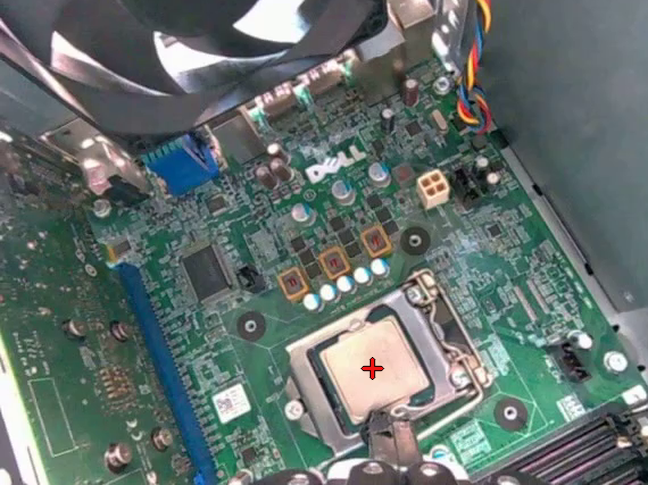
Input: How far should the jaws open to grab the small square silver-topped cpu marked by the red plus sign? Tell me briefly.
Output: roughly 3.2 centimetres
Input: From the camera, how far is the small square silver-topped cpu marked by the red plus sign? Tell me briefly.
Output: Looks like 17.2 centimetres.
